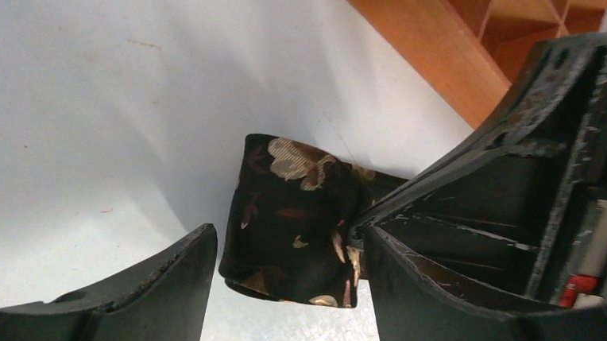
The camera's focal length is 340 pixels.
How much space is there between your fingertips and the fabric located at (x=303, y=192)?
Roughly 19 mm.
